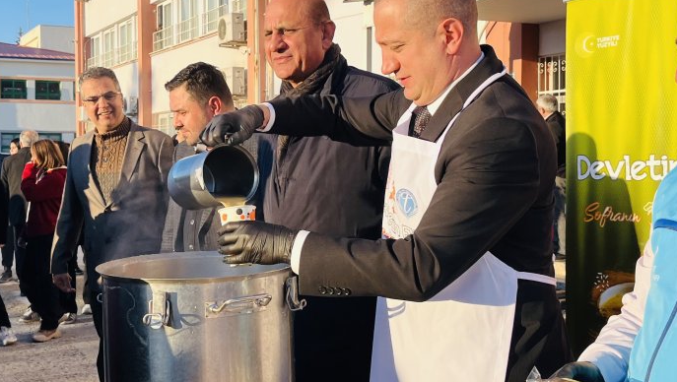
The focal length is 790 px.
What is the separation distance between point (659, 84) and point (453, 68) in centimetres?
239

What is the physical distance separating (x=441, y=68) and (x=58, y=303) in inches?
221

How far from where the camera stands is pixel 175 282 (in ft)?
5.48

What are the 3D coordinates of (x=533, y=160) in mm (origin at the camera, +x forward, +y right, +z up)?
(1829, 448, 69)

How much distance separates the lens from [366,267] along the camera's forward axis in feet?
5.58

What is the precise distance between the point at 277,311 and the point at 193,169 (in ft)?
1.78

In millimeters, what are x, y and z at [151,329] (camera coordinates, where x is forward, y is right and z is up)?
(1717, -414, -306)

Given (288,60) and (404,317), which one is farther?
(288,60)

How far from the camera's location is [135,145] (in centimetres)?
436

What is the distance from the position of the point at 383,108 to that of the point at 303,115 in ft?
0.85

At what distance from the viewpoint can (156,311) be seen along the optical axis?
5.51ft

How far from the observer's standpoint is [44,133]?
36.6 meters

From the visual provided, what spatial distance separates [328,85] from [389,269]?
127 cm

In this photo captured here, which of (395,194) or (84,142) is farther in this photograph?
(84,142)

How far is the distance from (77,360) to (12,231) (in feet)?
16.4

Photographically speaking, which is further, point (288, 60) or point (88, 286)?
point (88, 286)

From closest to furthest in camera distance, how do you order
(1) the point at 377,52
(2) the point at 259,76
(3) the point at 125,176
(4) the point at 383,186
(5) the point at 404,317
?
(5) the point at 404,317
(4) the point at 383,186
(3) the point at 125,176
(1) the point at 377,52
(2) the point at 259,76

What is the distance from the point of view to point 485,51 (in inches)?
82.1

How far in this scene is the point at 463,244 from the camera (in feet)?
5.63

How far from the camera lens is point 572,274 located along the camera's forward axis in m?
4.47

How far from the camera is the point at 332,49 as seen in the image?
9.55 feet

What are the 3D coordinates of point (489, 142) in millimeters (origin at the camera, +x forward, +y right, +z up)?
(1775, 336, 109)

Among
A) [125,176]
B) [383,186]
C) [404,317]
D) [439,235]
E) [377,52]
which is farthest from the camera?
[377,52]
